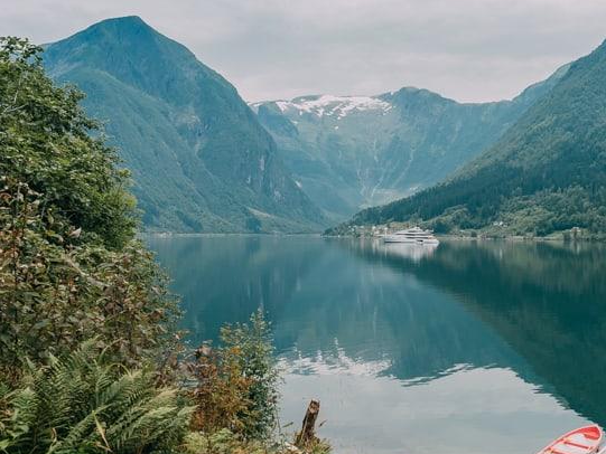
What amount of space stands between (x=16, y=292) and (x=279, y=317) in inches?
2689

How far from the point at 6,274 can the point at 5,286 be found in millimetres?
210

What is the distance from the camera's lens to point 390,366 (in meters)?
51.8

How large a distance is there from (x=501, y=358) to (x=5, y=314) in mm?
49109

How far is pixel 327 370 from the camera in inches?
1983

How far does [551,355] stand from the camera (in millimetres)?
50279

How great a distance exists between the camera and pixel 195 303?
3210 inches

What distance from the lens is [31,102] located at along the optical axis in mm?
27469

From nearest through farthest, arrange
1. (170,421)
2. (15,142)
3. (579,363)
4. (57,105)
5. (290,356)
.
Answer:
1. (170,421)
2. (15,142)
3. (57,105)
4. (579,363)
5. (290,356)

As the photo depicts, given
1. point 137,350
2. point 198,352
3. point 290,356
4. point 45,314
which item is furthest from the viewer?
point 290,356

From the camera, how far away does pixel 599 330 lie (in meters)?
58.0

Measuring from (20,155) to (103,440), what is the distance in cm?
1654

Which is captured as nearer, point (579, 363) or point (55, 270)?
point (55, 270)

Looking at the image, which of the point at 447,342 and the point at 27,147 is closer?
the point at 27,147

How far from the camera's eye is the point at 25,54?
96.4 feet

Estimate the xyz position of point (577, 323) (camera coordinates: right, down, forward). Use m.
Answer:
(30.14, 10.69, 62.35)

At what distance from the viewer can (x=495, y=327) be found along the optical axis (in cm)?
6503

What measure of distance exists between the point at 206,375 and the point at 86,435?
619 cm

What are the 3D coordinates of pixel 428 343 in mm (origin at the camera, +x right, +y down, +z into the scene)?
(12835, 11873, 59703)

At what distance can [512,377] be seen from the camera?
148ft

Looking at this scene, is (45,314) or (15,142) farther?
(15,142)

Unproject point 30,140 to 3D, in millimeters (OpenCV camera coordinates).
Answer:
(-10735, -3489, 26420)

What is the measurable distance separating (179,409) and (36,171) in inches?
692
